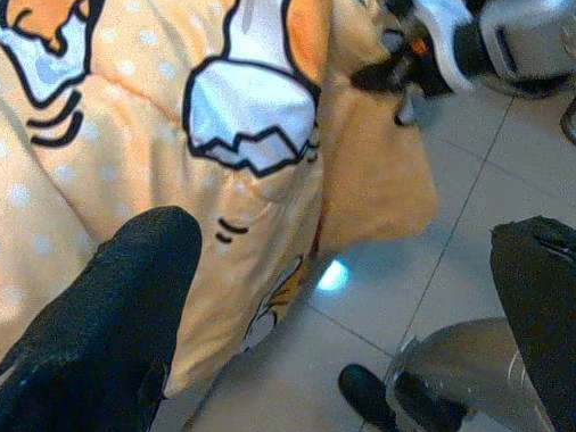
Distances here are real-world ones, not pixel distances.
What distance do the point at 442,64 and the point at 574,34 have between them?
0.301ft

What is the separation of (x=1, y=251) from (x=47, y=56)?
0.460 feet

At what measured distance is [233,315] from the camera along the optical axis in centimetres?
37.8

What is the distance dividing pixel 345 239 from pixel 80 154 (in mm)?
366

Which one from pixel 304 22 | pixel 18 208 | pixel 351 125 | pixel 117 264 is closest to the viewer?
pixel 117 264

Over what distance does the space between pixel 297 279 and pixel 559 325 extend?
1.624 ft

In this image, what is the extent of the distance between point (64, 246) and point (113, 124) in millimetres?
79

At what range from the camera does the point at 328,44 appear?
0.35m

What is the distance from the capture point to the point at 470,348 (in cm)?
40.3

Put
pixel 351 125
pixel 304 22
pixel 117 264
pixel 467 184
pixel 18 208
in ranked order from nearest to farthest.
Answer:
pixel 117 264 → pixel 18 208 → pixel 304 22 → pixel 351 125 → pixel 467 184

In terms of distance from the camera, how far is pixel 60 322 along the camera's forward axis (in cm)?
6.4

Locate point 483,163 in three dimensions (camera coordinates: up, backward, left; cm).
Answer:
(12.1, -104.6, -44.9)

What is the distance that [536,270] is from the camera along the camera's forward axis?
0.275 feet

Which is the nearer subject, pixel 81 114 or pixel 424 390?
pixel 81 114

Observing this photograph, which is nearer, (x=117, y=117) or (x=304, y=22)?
(x=117, y=117)

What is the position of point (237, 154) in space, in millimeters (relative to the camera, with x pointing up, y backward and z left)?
(43, -327, 35)

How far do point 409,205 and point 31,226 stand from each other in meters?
0.39

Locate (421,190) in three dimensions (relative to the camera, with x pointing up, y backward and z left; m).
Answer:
(0.028, -0.517, -0.151)

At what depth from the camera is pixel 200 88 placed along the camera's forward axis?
0.32 m

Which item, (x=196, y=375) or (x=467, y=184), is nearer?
(x=196, y=375)

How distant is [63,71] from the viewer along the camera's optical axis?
0.989ft

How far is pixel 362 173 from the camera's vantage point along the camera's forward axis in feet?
1.63

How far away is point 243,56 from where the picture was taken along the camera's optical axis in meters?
0.33
